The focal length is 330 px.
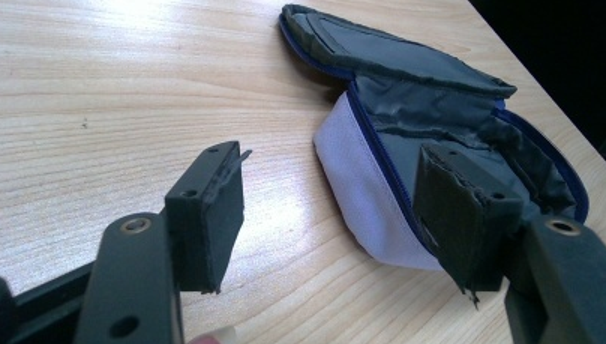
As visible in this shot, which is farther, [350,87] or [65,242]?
[350,87]

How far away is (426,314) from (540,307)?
0.426 ft

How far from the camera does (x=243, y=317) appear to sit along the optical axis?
13.9 centimetres

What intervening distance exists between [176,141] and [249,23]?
0.423ft

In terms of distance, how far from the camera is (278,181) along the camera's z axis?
183 millimetres

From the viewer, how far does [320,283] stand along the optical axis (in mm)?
163

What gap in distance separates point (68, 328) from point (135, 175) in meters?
0.098

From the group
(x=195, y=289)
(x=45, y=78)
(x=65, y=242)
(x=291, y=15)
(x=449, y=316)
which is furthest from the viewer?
(x=291, y=15)

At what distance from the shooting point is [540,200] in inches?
11.08

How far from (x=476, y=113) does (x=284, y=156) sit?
19.0 cm

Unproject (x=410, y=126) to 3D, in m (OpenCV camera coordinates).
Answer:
(0.085, -0.036, 0.256)

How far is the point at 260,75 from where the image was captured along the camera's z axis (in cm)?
22.2

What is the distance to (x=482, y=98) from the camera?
0.914ft

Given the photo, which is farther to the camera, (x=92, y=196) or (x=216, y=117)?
(x=216, y=117)

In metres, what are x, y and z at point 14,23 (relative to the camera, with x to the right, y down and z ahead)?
(-0.142, -0.073, 0.161)

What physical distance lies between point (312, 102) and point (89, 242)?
158mm

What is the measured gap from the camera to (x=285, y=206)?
177 millimetres

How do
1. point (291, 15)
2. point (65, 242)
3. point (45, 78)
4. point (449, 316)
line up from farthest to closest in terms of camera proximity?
point (291, 15)
point (449, 316)
point (45, 78)
point (65, 242)

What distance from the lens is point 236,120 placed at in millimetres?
192

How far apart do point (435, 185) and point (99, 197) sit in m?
0.132

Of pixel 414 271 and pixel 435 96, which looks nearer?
pixel 414 271

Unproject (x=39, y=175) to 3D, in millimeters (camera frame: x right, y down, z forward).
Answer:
(-106, 1, 132)

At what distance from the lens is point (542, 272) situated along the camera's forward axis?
62mm
